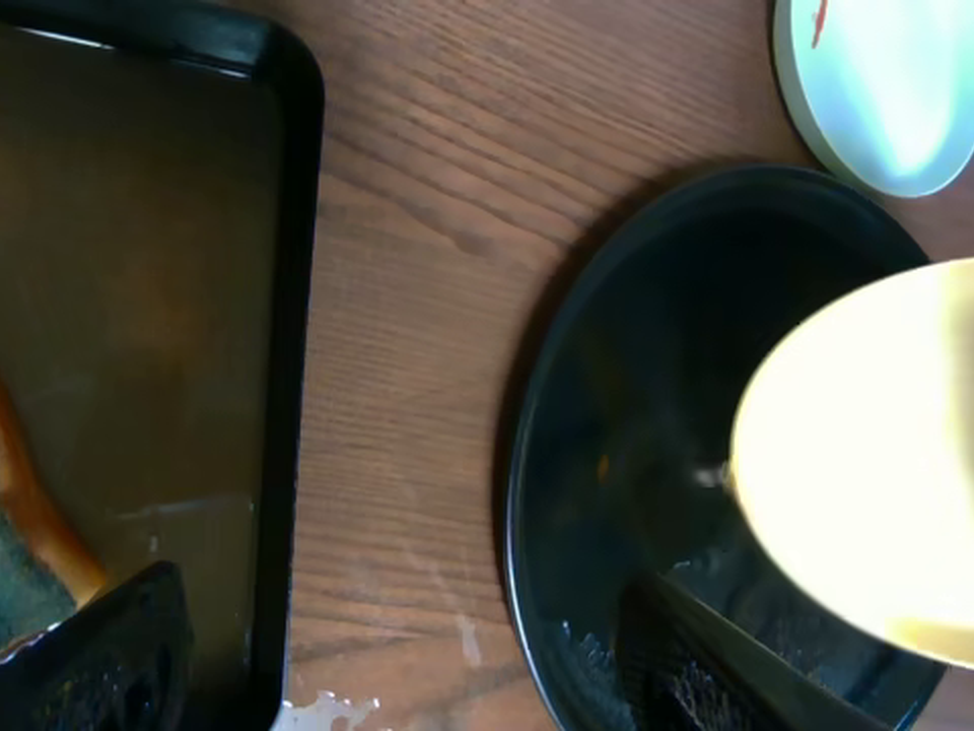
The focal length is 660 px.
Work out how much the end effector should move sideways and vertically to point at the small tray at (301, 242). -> 0.04 meters to the left; 0.00 meters up
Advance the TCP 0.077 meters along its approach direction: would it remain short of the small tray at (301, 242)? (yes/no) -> Yes
